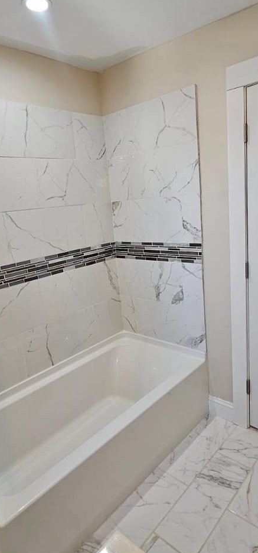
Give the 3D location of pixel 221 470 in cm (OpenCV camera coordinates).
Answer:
(49, 102, 185)

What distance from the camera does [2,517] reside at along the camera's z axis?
1238 mm

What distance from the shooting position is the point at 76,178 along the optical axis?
2.20 meters

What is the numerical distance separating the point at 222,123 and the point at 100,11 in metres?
0.81

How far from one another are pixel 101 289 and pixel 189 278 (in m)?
0.66

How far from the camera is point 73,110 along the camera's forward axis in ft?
7.05

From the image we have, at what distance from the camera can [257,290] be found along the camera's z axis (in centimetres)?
192

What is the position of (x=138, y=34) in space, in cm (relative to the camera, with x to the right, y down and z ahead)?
(5, -131, 181)

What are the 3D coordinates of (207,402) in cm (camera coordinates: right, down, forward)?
(52, 83, 229)

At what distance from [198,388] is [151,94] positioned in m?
1.85

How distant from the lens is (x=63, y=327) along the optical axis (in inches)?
87.5

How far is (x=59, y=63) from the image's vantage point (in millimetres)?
2050

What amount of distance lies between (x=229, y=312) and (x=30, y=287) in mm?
1196

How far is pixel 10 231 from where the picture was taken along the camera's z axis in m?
1.90

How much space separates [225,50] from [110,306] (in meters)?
1.74

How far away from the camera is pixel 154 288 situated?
238 centimetres

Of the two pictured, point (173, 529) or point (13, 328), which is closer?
point (173, 529)

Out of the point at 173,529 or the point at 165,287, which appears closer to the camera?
the point at 173,529

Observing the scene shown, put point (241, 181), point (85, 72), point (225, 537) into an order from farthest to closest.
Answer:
1. point (85, 72)
2. point (241, 181)
3. point (225, 537)

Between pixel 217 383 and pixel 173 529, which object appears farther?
pixel 217 383

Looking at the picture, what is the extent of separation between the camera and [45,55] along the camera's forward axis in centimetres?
195

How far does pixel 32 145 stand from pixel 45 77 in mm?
427

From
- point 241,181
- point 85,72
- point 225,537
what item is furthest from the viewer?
point 85,72
